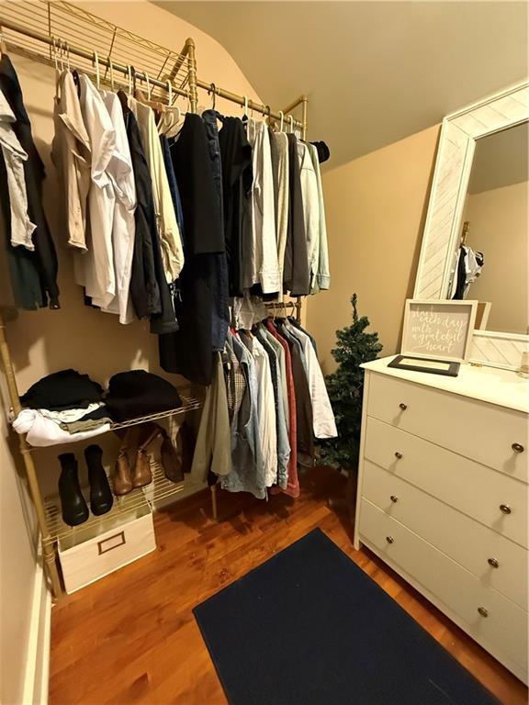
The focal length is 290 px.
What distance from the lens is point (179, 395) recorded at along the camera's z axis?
4.69ft

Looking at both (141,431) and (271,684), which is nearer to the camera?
(271,684)

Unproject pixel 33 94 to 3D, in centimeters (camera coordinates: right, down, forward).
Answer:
(-88, -98, 111)

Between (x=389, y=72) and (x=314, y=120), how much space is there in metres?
0.44

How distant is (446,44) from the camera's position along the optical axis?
1065 mm

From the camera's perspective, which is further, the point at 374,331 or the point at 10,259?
the point at 374,331

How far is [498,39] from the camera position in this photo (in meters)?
0.99

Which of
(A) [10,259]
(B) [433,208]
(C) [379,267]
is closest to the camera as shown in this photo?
(A) [10,259]

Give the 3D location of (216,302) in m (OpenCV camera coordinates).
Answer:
(-0.18, -0.19, 1.09)

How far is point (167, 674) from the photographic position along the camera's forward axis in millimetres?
997

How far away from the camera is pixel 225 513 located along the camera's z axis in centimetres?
165

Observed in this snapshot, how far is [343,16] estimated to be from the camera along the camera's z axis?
112 cm

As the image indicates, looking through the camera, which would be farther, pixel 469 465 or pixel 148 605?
pixel 148 605

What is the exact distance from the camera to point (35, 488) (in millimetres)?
1081

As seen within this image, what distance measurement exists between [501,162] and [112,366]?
1893mm

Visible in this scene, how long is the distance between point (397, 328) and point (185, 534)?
1565 mm

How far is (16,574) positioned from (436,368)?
1.60 meters

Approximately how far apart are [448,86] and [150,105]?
1165 mm

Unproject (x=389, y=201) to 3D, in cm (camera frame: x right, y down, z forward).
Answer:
(65, -79, 152)

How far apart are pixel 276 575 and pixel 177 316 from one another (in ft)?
4.02

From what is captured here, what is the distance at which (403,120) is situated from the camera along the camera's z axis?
1.35 m

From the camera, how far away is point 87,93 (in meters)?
0.85

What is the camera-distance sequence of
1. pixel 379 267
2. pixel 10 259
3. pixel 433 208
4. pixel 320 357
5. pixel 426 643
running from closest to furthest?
pixel 10 259
pixel 426 643
pixel 433 208
pixel 379 267
pixel 320 357
